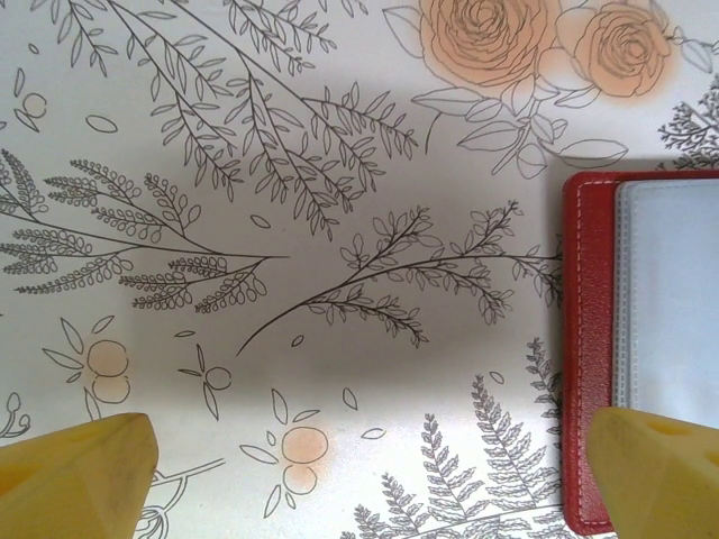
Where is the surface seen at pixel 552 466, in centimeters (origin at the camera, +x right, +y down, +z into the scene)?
(5.7, 5.9, 13.0)

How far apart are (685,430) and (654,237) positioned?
0.193 ft

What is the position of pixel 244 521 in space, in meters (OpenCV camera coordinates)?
(-0.034, 0.071, 0.122)

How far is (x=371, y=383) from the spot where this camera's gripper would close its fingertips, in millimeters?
30

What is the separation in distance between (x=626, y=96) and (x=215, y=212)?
121mm

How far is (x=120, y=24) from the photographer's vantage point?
0.365 ft

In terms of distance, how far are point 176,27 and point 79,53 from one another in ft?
0.084

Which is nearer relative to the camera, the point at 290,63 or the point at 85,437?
the point at 85,437

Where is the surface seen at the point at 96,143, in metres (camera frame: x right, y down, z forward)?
(-0.069, -0.033, 0.113)

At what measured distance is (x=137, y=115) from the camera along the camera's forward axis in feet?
0.371

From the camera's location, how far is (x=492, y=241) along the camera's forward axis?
4.88 inches

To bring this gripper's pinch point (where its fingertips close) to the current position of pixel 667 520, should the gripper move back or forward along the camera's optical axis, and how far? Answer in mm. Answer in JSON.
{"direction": "back", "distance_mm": 23}

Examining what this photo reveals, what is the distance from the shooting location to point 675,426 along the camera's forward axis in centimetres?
7.9

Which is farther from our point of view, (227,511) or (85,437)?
(227,511)

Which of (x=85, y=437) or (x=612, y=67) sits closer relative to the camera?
(x=85, y=437)

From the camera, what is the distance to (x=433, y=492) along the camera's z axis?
0.127 m

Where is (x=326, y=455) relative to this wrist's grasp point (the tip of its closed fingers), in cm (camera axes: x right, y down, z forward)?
(-1.2, 1.8, 3.0)

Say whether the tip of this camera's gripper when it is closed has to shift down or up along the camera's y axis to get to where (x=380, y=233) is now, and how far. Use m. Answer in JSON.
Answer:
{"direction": "up", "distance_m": 0.045}

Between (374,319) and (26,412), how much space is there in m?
0.096

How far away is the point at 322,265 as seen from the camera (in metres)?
0.120

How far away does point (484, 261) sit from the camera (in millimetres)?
124

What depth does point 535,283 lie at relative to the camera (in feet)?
0.413

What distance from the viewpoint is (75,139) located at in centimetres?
11.2

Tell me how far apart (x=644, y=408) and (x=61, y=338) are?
159 millimetres

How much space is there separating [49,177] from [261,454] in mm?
92
